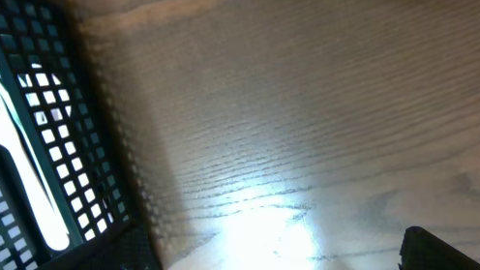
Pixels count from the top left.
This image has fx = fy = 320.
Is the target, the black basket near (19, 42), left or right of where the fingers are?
left
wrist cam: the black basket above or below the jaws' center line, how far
up by 1.7 in
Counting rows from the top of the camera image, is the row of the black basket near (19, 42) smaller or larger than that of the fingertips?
smaller
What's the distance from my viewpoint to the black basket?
7.7 in
